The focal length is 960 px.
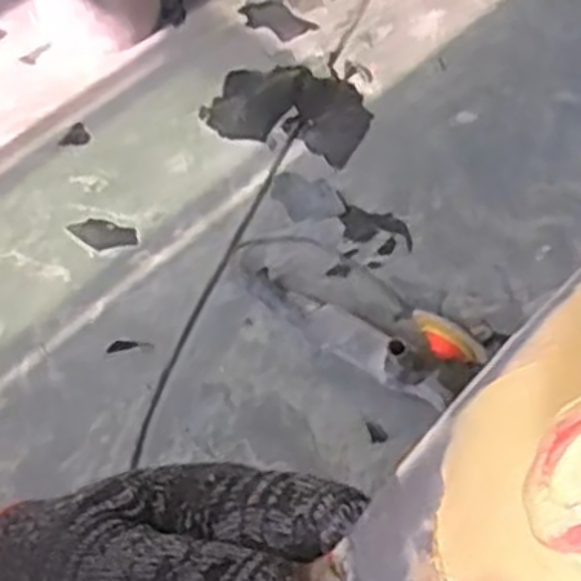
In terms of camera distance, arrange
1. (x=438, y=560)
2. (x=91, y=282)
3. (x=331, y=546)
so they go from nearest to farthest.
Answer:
(x=438, y=560) → (x=331, y=546) → (x=91, y=282)

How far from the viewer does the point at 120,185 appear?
185.5 centimetres

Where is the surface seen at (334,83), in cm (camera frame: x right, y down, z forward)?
(8.8, -41.0, 197.5)

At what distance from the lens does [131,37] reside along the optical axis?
211.8 cm

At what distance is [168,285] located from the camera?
1727 millimetres

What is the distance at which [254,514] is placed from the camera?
0.248 metres

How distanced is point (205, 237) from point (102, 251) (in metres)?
0.192

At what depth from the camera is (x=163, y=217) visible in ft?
5.888

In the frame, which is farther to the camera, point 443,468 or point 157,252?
point 157,252

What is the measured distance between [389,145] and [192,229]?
44.0cm

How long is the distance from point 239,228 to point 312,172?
222mm

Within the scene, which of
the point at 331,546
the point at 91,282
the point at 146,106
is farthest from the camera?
the point at 146,106

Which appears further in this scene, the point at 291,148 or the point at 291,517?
the point at 291,148

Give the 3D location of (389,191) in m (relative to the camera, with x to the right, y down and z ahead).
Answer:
(0.197, -0.195, 1.936)

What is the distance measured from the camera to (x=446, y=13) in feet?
6.858

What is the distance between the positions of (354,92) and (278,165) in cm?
23.1

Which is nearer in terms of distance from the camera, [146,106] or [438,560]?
[438,560]

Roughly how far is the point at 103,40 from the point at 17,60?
0.668 ft

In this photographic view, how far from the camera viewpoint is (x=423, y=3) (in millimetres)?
2104

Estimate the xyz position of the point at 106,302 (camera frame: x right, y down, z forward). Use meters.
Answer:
(-0.323, 0.022, 1.704)

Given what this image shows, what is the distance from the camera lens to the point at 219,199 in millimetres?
1863

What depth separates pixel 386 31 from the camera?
2.083 m

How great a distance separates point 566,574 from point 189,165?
5.780 ft
